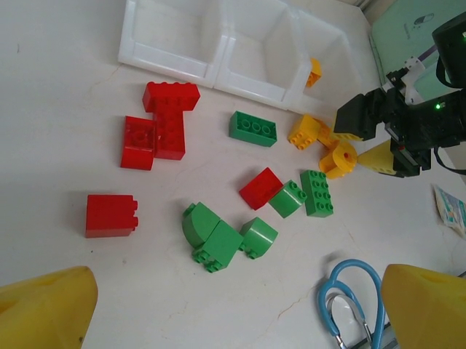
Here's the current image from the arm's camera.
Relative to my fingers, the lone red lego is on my left.
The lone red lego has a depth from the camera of 25 cm.
